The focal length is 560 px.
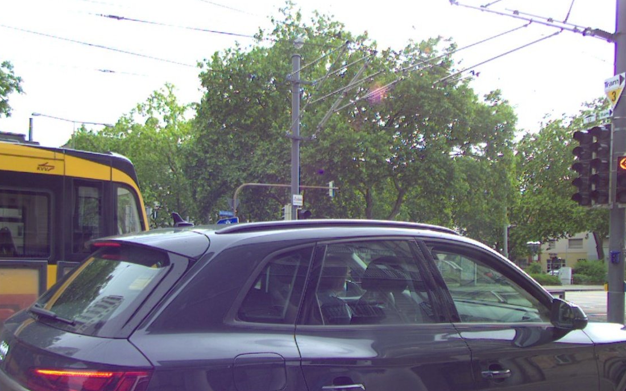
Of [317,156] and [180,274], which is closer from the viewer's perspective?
[180,274]

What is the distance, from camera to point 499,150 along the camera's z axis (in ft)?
142

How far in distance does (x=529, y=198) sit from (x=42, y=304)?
3172 inches

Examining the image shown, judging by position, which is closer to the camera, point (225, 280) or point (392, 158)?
point (225, 280)

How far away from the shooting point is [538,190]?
259 feet

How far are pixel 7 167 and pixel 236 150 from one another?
127 feet

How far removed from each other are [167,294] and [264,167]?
40763 mm

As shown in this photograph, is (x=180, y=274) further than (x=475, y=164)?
No

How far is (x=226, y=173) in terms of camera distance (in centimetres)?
4400

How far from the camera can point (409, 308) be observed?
9.21 feet

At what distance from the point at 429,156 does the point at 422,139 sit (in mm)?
1149

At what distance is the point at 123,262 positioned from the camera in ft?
7.84

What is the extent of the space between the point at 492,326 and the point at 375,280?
0.65 meters

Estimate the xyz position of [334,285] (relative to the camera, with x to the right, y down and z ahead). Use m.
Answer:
(0.14, 0.58, 3.74)

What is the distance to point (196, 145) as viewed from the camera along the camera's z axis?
146 feet

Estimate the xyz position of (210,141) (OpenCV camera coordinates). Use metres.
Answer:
(-8.70, -4.40, 47.02)

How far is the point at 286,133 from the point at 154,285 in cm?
1655

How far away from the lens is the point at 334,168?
130 ft

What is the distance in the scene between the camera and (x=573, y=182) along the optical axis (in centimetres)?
1103

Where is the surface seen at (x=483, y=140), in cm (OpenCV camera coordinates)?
(1447, -443, 5126)

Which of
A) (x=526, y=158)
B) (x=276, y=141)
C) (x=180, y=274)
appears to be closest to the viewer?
(x=180, y=274)

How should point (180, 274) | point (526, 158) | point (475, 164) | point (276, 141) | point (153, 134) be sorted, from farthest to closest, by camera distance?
point (526, 158) → point (153, 134) → point (276, 141) → point (475, 164) → point (180, 274)

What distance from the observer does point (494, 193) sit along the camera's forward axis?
45703mm
